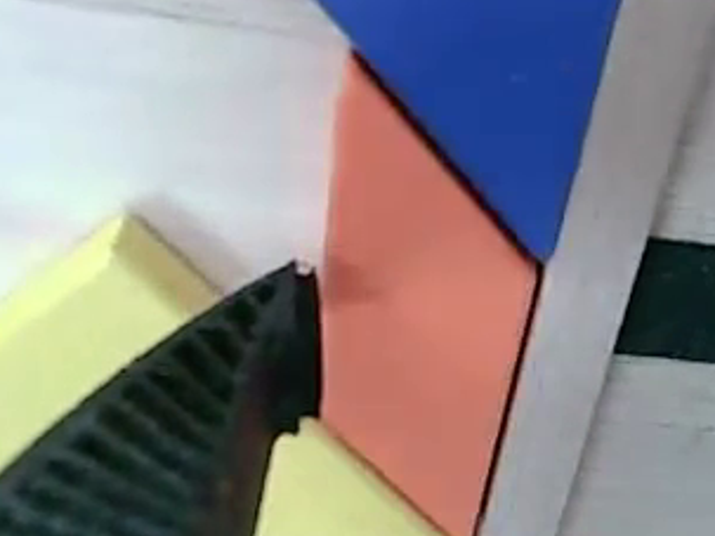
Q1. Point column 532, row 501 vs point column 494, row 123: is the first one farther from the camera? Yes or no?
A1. Yes

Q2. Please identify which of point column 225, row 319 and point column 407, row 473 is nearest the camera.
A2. point column 225, row 319

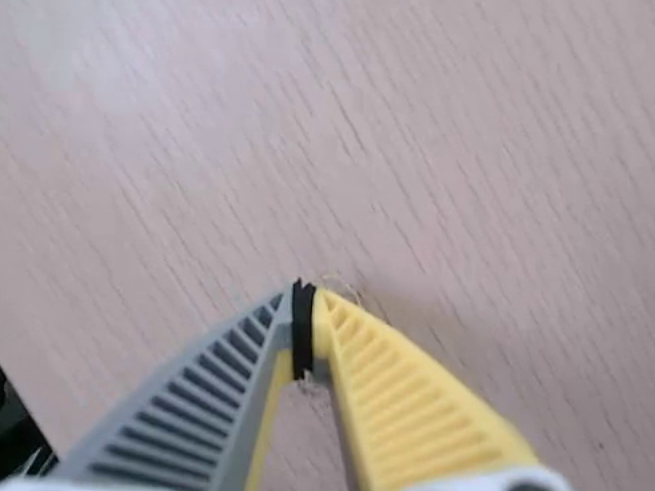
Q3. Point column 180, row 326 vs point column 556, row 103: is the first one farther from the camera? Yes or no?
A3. Yes

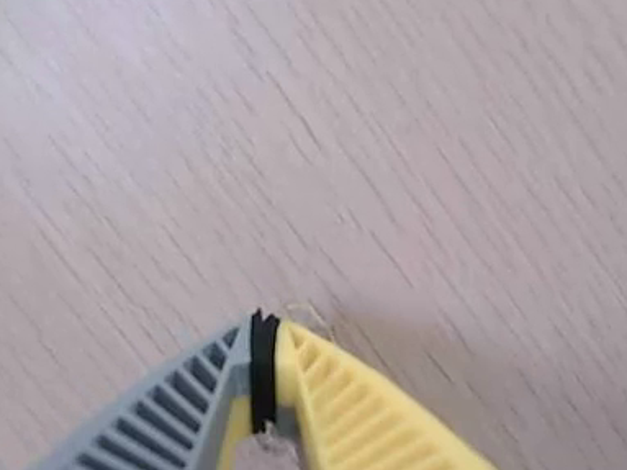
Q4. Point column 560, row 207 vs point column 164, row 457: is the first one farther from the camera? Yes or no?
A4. Yes

